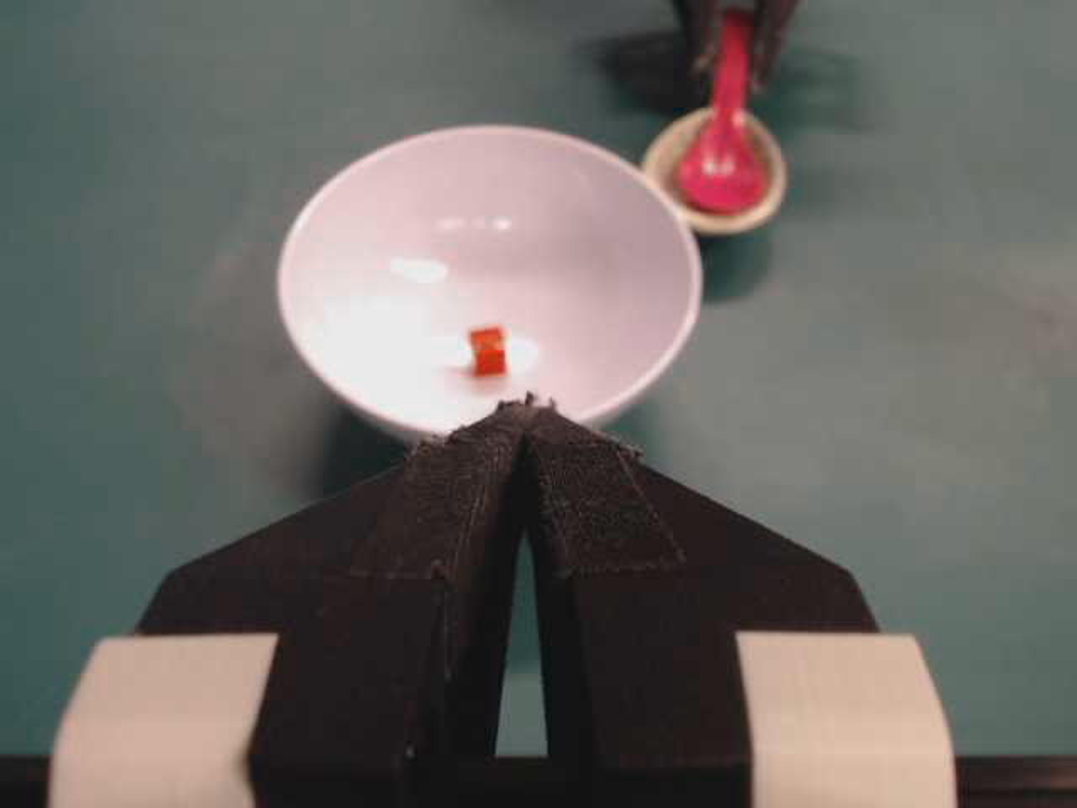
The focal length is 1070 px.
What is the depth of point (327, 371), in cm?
31.8
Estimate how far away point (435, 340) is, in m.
0.379
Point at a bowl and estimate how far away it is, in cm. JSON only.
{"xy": [507, 236], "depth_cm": 39.1}
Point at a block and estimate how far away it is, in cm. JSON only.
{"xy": [490, 349], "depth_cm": 35.8}
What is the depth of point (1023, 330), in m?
0.393
